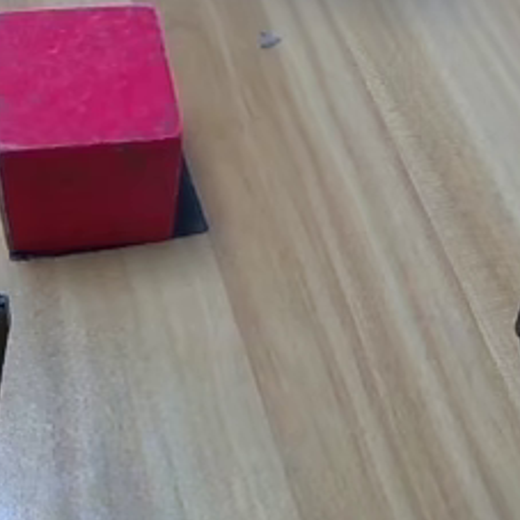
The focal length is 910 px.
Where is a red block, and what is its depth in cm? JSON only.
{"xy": [81, 92], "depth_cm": 19.4}
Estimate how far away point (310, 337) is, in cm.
21.1
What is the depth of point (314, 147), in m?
0.24
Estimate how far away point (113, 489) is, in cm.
18.9
